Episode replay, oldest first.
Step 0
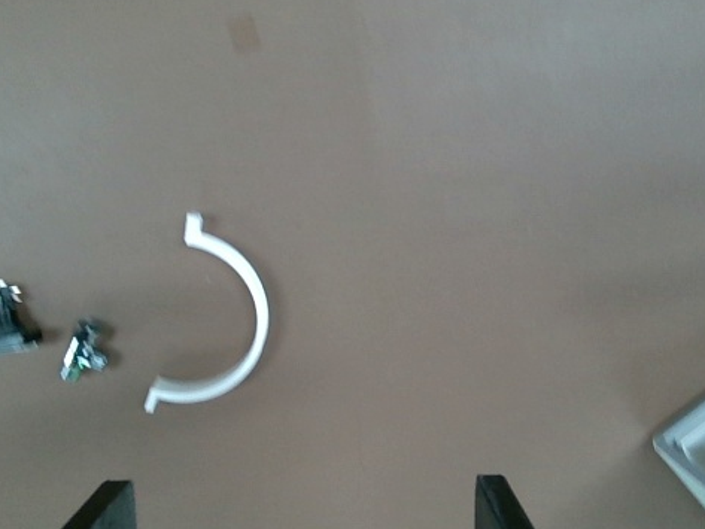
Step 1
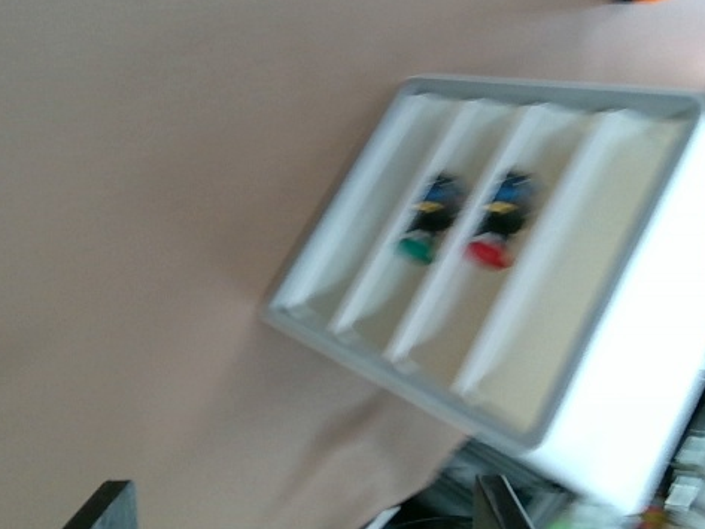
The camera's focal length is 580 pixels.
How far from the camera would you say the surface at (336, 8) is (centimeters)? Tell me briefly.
50.9 cm from the camera.
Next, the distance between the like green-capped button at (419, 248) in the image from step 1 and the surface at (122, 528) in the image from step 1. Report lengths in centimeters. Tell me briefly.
Approximately 39.0 cm.
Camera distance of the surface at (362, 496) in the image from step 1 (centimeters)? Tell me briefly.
77.2 cm or so.
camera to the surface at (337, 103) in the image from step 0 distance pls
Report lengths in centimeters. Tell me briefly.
Around 52.1 cm.
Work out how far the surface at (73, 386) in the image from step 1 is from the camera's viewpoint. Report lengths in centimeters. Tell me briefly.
Depth: 44.5 cm.
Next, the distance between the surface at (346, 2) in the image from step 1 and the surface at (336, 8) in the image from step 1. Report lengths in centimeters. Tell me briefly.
Around 1.3 cm, point to point.
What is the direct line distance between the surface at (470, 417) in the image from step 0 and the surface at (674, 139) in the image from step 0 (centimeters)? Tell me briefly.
About 32.8 cm apart.
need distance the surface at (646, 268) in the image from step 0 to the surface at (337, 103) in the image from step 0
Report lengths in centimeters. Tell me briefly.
approx 33.4 cm
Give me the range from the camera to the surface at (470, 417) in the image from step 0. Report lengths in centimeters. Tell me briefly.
About 58.3 cm.
